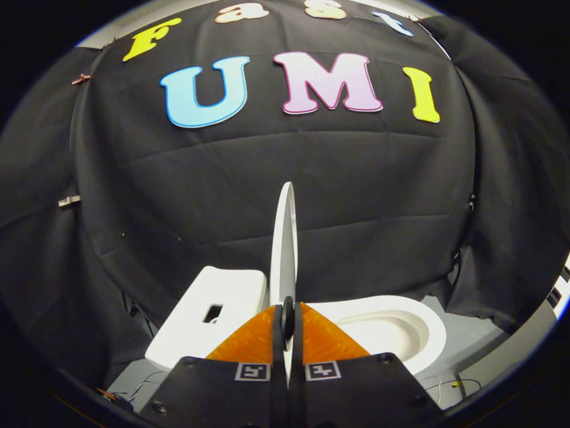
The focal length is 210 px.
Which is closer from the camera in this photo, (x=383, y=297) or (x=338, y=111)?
(x=383, y=297)

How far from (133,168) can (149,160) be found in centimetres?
8.4

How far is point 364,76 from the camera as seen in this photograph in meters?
0.571

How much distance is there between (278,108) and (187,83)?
0.369m

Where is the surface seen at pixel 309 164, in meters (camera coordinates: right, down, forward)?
(0.082, -0.192, 0.684)

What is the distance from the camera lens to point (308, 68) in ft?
1.844

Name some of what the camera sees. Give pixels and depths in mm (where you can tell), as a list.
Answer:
- thin white plastic toilet lid (285, 241)
- white rectangular toilet tank (207, 316): 368 mm
- small square black-and-white marker (252, 371): 58 mm
- wrinkled black cloth wall (270, 171): 682 mm
- white oval toilet bowl (394, 330): 507 mm
- light grey floor (468, 346)

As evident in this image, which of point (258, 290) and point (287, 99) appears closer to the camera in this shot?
point (258, 290)

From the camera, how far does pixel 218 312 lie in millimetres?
387

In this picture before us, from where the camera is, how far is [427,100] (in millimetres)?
596

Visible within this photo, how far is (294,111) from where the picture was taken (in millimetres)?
623

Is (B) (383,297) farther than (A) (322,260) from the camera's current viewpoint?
No

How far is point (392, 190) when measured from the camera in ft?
2.388

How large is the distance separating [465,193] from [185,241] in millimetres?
1306

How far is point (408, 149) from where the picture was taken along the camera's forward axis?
26.66 inches

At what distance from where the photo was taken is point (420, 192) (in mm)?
735

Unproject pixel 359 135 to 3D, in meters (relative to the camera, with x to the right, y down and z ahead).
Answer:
(0.262, -0.319, 0.658)

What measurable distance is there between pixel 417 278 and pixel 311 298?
57.9 cm
